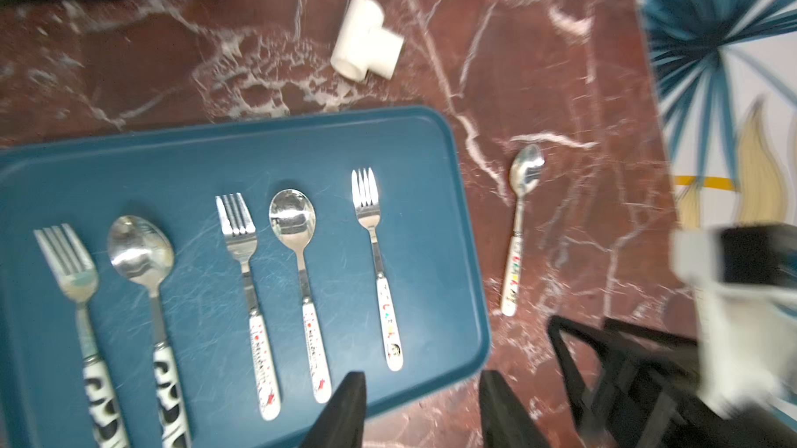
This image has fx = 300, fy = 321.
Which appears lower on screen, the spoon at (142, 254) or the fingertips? the fingertips
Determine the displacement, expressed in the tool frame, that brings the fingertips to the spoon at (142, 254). 8.4 in to the left; 1.5 in down; 4.9 in forward
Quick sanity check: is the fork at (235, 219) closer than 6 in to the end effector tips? nope
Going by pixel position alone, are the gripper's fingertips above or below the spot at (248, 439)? above
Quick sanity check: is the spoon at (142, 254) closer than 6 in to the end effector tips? nope
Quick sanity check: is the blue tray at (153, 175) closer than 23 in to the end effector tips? yep
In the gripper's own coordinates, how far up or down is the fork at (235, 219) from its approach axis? 1.2 in down
